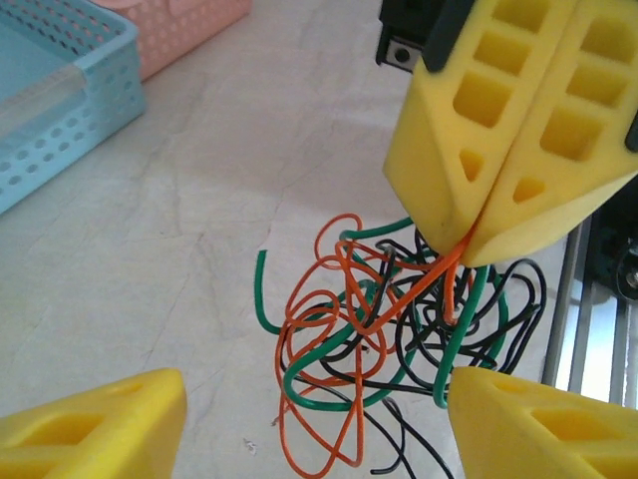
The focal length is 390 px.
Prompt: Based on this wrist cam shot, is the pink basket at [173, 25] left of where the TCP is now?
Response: yes

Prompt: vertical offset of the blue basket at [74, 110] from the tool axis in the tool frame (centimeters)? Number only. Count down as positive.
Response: -3.2

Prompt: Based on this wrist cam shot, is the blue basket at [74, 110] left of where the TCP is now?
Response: yes

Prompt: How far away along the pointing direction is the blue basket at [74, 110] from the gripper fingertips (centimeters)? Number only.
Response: 24.5

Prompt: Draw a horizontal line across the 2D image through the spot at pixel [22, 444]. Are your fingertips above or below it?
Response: above

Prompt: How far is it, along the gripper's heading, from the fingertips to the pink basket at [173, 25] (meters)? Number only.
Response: 0.363

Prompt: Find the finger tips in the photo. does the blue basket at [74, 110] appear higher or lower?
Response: higher

